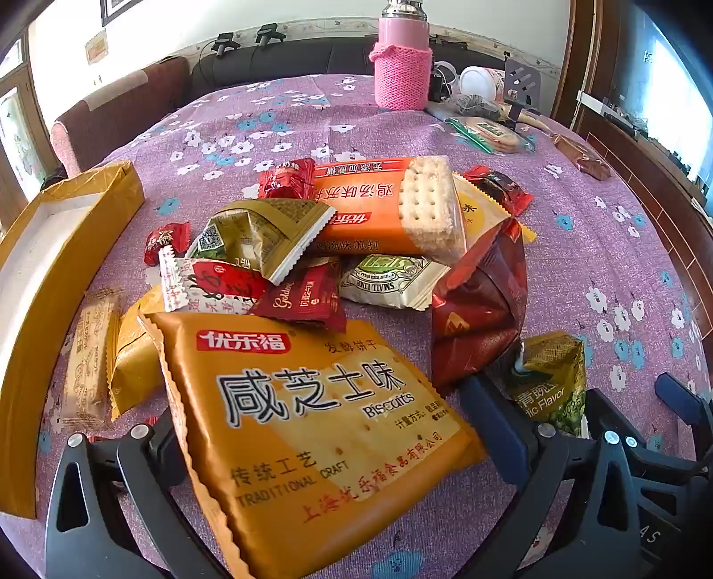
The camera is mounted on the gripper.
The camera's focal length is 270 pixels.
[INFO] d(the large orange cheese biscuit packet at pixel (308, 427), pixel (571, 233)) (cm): 24.8
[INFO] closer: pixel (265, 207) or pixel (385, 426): pixel (385, 426)
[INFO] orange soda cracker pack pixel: (391, 205)
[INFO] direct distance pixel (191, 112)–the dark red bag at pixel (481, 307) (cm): 57.9
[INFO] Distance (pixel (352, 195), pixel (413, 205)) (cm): 3.2
